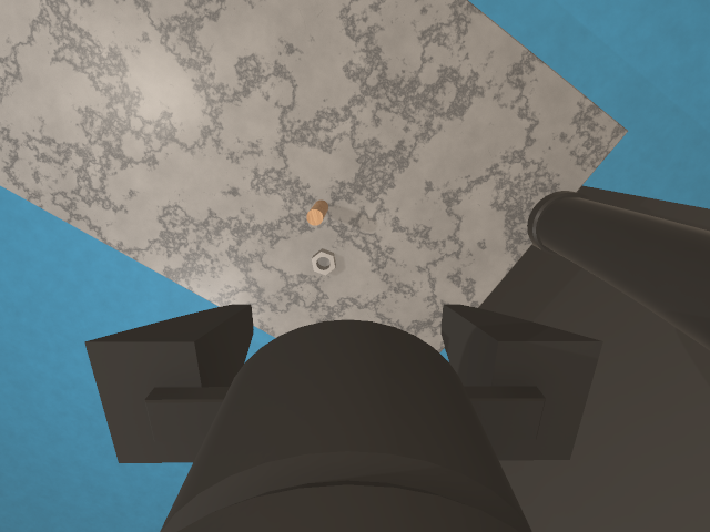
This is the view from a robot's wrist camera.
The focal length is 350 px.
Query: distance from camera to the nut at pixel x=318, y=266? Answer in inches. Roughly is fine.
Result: The nut at pixel x=318, y=266 sits about 21 in away.
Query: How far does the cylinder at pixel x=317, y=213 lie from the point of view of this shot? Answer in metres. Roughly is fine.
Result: The camera is 0.43 m from the cylinder at pixel x=317, y=213.
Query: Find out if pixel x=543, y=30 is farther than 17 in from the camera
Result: yes
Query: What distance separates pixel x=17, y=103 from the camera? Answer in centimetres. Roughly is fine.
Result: Maybe 47 cm.
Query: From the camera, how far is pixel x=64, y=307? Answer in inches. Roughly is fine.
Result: Close to 56 in.
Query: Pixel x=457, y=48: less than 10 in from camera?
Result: no
